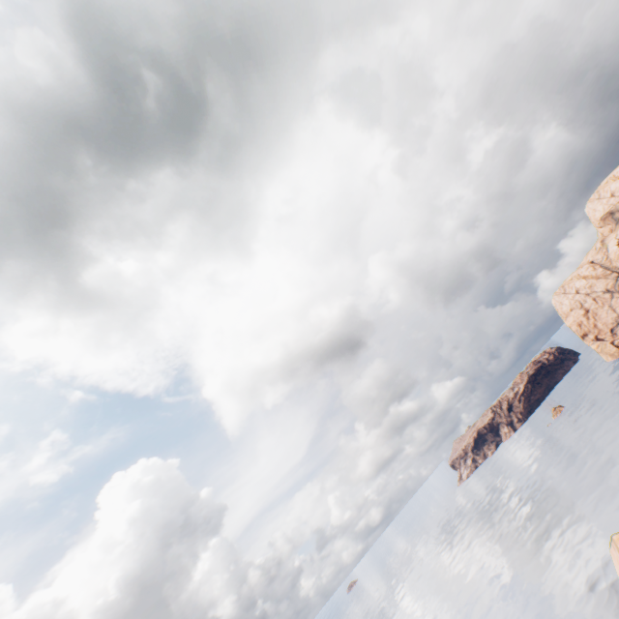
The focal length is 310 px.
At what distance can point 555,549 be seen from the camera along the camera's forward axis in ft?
192

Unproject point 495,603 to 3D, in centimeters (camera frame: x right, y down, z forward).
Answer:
(3782, 5963, 6288)

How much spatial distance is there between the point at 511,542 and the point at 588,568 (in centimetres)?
3385

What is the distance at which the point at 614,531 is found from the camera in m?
48.9

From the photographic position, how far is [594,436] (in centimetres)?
7938

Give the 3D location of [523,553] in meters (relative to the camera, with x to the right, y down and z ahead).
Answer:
(46.64, 53.16, 67.38)

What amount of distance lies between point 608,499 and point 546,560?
53.2ft

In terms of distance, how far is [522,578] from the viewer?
60.9 m

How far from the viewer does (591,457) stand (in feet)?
238

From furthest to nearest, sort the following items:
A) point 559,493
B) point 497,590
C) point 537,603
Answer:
point 559,493, point 497,590, point 537,603

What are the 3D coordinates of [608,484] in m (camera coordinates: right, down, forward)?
(57.34, 33.44, 59.28)

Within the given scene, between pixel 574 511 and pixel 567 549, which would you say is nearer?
pixel 567 549

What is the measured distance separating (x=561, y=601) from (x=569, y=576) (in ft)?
14.3

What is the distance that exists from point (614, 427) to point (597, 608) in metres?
48.8

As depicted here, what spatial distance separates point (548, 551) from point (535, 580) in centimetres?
637

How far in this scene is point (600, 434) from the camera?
77438 mm

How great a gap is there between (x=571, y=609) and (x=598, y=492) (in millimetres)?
25081

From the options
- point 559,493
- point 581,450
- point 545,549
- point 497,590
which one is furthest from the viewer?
point 581,450

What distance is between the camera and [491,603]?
64.0 meters

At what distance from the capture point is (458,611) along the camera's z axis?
7331 centimetres

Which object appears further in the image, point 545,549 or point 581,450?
point 581,450

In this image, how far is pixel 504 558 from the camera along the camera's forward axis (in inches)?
2884

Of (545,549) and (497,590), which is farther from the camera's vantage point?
(497,590)
